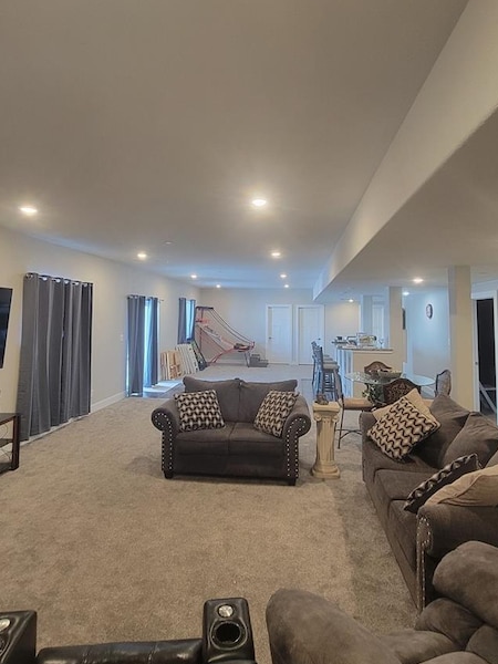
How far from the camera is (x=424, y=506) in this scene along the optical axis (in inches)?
74.6

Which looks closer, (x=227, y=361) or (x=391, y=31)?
(x=391, y=31)

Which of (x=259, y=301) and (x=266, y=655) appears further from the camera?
(x=259, y=301)

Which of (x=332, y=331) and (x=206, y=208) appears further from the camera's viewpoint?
(x=332, y=331)

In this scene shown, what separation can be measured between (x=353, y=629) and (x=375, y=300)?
9381 millimetres

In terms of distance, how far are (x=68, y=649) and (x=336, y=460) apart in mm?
3220

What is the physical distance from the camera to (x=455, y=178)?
144 cm

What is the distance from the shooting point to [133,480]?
12.0 ft

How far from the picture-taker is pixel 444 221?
2075 mm

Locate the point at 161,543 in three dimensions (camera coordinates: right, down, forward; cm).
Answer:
(-60, 140, 267)

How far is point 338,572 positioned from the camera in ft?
7.88

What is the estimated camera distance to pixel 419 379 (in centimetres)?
581

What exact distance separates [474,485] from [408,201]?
1328mm

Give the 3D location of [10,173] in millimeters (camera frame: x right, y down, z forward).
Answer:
(-1606, -1078, 2372)

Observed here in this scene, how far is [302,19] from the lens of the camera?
43.2 inches

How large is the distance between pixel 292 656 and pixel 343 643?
140mm

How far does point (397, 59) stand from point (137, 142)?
1329 mm

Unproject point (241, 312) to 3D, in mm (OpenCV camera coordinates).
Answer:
(-258, -727, 12328)

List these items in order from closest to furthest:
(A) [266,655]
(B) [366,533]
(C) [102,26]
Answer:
(C) [102,26]
(A) [266,655]
(B) [366,533]

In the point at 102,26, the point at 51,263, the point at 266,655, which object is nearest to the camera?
the point at 102,26

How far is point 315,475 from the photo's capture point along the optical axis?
3.78 metres

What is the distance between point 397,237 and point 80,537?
300cm

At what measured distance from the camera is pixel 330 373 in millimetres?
7258
